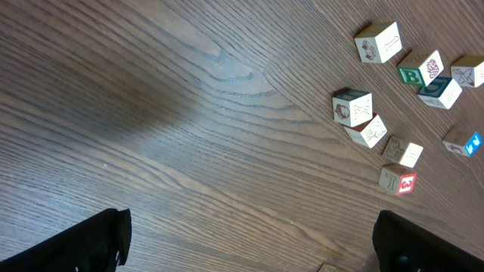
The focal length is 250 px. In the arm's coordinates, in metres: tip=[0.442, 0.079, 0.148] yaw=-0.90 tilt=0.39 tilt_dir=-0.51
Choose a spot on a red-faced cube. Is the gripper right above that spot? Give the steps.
Red-faced cube: pixel (398, 176)
Spot straight below the gripper: (184, 125)
Gap right in the picture ≈ 0.273 m
Gap up in the picture ≈ -0.087 m
Picture right, in the arm's axes = (cos(yaw), sin(yaw)) = (cos(-0.90), sin(-0.90)) = (0.622, -0.783)
Picture up, in the arm's axes = (-sin(yaw), cos(yaw)) = (0.783, 0.622)
Move = gap right * picture right + gap up * picture up = 0.273 * (0.622, -0.783) + (-0.087) * (0.783, 0.622) = (0.102, -0.268) m
Goal = tip + move = (0.442, 0.079) + (0.102, -0.268) = (0.544, -0.189) m
Distance to move = sqrt(0.102^2 + (-0.268)^2) = 0.287 m
Lined up (within 0.02 m)? 0.287 >= 0.02, so no
